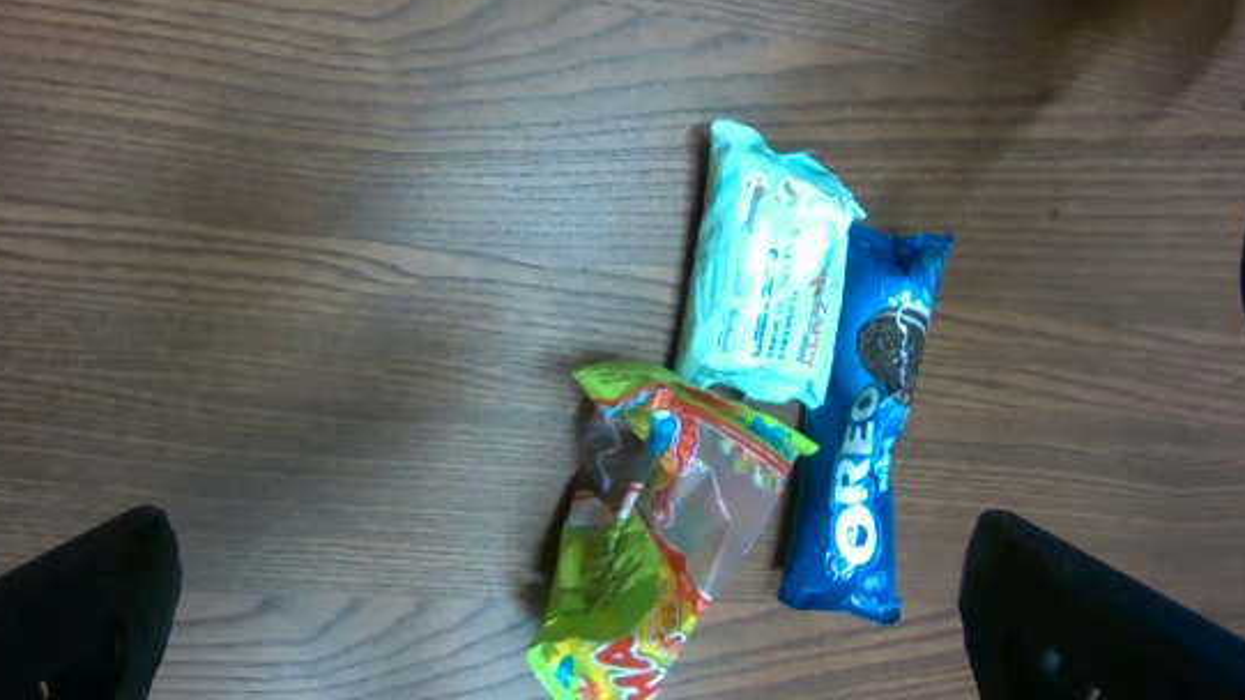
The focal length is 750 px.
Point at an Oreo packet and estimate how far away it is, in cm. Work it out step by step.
Pixel: (841, 553)
Endpoints: (838, 609), (892, 238)
Size in pixels = √((892 - 838)² + (609 - 238)²) = 375 px
Physical size ≈ 18.0 cm
Distance = focal length · physical size / size in pixels = 750 · 18.0 / 375 = 36.0 cm
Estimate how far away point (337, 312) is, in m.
0.332
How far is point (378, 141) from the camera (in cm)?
33.1
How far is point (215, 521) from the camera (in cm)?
32.8
